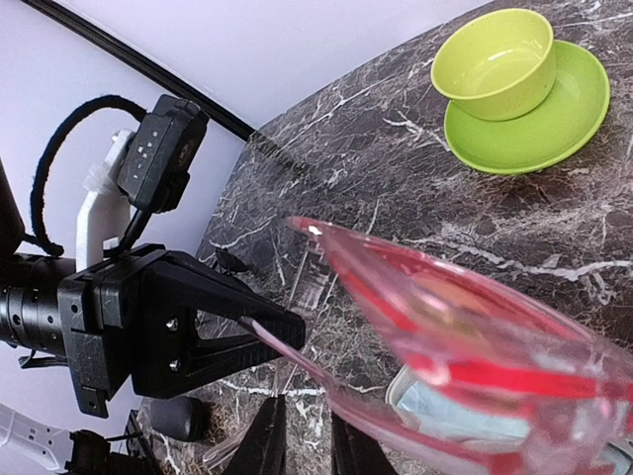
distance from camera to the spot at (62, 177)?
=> It's roughly 22.5in from the lens.
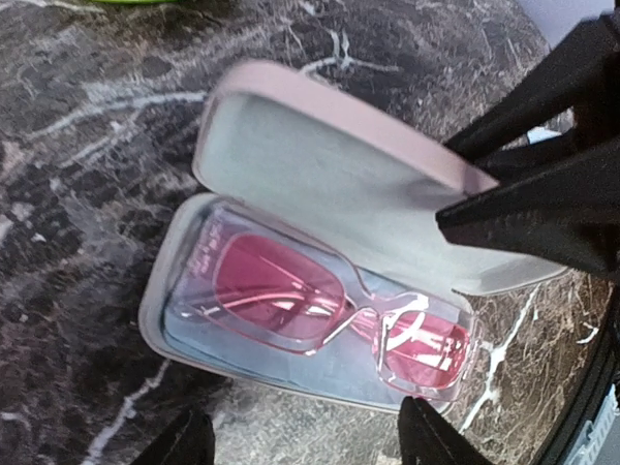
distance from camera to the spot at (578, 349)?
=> It's roughly 9.9in from the lens.
